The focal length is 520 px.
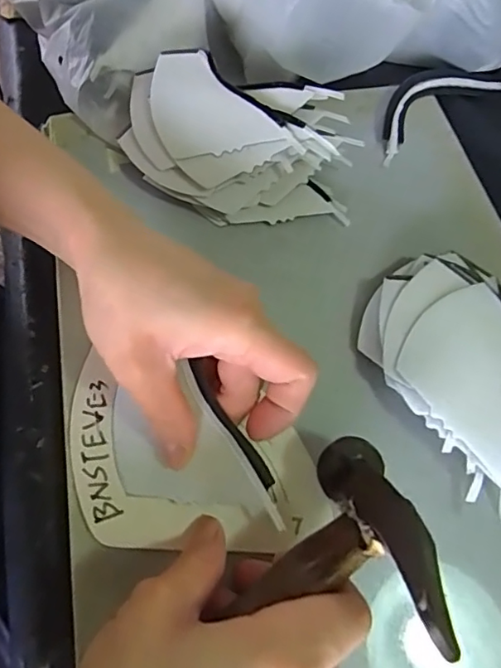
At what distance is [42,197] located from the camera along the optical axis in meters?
0.233

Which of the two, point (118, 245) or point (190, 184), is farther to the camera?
point (190, 184)

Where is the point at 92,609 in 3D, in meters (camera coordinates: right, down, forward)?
(-0.071, 0.114, 0.253)

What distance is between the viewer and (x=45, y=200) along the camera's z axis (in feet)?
0.765

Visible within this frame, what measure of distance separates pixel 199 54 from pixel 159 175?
8.0 centimetres

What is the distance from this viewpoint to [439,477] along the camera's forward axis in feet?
0.968

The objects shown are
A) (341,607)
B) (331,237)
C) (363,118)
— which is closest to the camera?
(341,607)

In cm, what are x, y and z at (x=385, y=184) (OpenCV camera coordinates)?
(9.1, -10.6, 35.1)

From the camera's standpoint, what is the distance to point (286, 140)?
287mm

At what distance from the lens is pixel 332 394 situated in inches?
12.37

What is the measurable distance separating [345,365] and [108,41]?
251mm

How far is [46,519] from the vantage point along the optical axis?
0.276 meters

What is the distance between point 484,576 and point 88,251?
0.243 metres

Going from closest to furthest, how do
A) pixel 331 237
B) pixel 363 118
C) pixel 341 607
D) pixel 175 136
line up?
pixel 341 607, pixel 175 136, pixel 331 237, pixel 363 118

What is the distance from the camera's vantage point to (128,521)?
26.4cm

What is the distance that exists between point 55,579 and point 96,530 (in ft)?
0.107

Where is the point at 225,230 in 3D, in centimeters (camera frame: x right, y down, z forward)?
(-1.7, -6.8, 32.3)

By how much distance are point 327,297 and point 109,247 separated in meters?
0.153

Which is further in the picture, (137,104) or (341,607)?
(137,104)

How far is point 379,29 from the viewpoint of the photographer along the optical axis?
322mm

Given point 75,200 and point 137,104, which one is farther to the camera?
point 137,104

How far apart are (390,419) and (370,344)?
0.040m

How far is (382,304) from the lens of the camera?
0.302 meters
